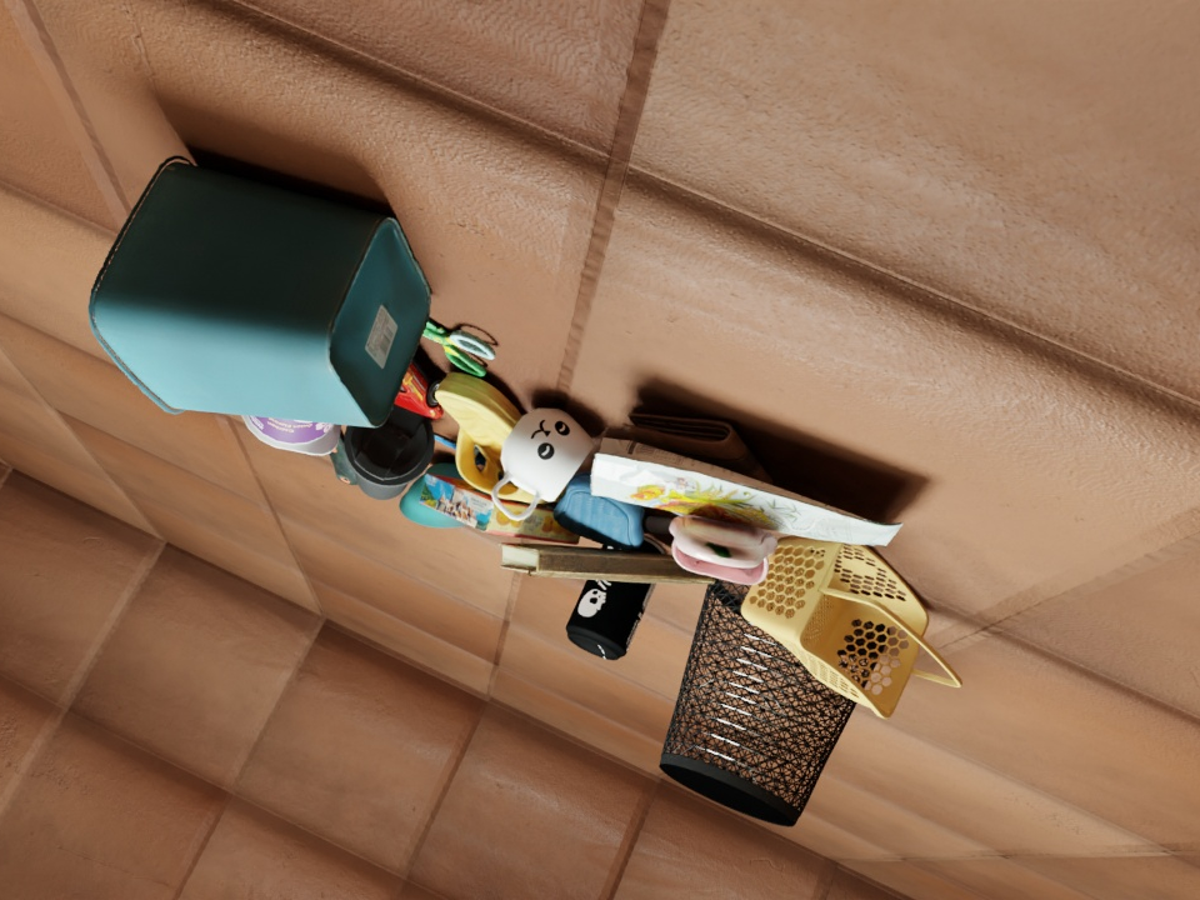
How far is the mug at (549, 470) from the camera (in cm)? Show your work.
Opposite edges: (571, 417), (499, 512)
Real size across the view ≈ 12.1 cm
Size in the image = √((571 − 499)² + (512 − 417)²) = 119 px
Focal length ≈ 1150 px
Depth = focal length × real size / size in the image = 1150 × 12.1 / 119 = 116.9 cm
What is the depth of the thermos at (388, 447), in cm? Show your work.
Opposite edges: (341, 448), (435, 448)
Real size across the view ≈ 11.7 cm
Size in the image = 435 − 341 = 94 px
Depth = focal length × real size / size in the image = 1150 × 11.7 / 94 = 143.1 cm
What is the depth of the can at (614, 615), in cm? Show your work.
Opposite edges: (632, 582), (599, 658)
Real size across the view ≈ 10.2 cm
Size in the image = √((632 − 599)² + (658 − 582)²) = 83 px
Depth = focal length × real size / size in the image = 1150 × 10.2 / 83 = 141.3 cm
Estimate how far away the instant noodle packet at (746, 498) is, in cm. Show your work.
Opposite edges: (591, 463), (894, 537)
Real size across the view ≈ 28.6 cm
Size in the image = √((894 − 591)² + (537 − 463)²) = 312 px
Depth = focal length × real size / size in the image = 1150 × 28.6 / 312 = 105.4 cm
